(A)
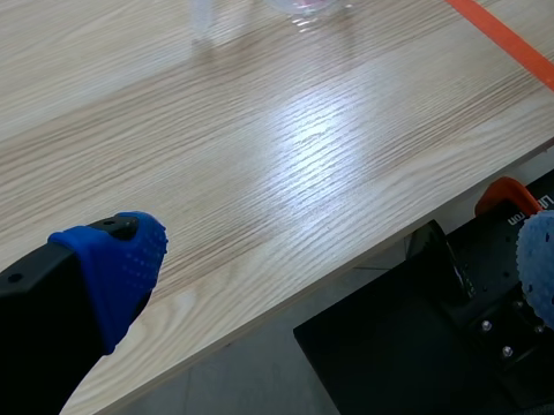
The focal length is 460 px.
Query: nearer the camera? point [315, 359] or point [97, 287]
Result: point [97, 287]
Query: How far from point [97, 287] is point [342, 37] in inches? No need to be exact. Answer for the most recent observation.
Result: 12 in
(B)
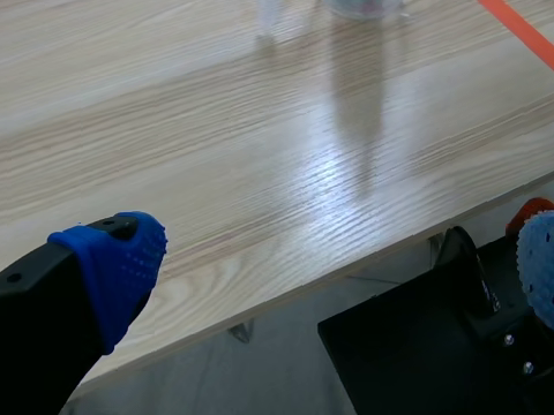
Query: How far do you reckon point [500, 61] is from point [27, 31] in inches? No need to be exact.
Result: 16 in
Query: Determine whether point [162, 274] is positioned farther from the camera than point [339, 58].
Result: no
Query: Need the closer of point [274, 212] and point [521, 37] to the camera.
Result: point [274, 212]
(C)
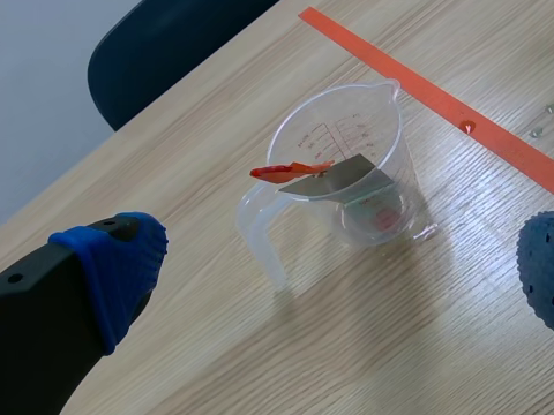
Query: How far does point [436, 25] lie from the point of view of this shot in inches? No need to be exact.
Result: 17 in
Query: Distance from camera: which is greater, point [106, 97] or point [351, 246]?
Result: point [106, 97]
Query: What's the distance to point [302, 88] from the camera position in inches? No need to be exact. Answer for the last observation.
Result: 19 in
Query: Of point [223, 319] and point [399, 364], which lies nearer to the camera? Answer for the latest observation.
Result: point [399, 364]
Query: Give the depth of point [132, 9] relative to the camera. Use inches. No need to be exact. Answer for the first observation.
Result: 15 in
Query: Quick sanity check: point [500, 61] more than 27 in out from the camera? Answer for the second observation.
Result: no
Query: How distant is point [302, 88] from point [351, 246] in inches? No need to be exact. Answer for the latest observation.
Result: 8 in
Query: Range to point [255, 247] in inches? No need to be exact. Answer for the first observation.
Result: 11 in
